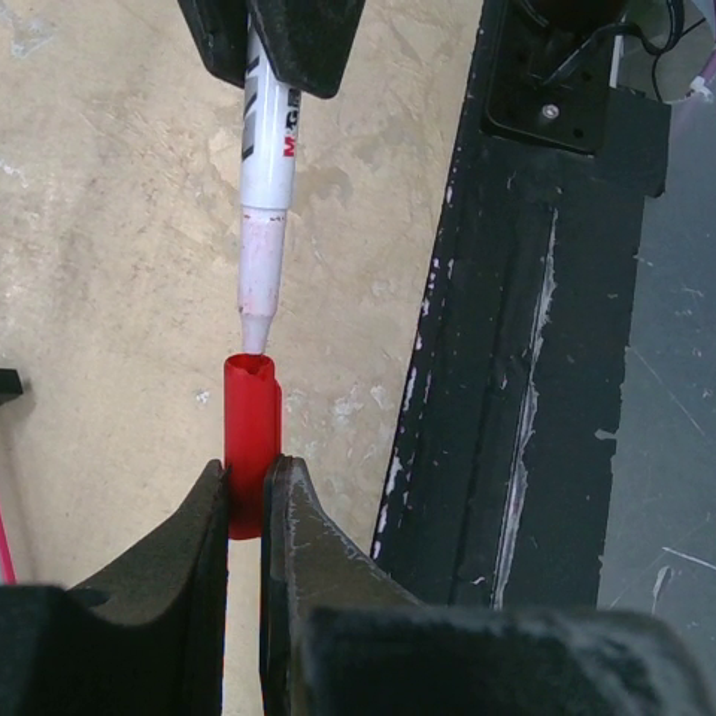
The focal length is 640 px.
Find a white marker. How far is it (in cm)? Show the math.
Pixel: (269, 140)
Endpoints: (260, 353), (273, 71)
Apparent span = √((273 − 260)² + (353 − 71)²) = 282 px
Actual span ≈ 5.2 cm
Distance from the camera = focal length × actual span ÷ apparent span = 640 × 5.2 ÷ 282 = 11.8 cm
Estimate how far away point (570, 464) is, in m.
0.320
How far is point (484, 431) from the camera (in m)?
0.321
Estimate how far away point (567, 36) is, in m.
0.369
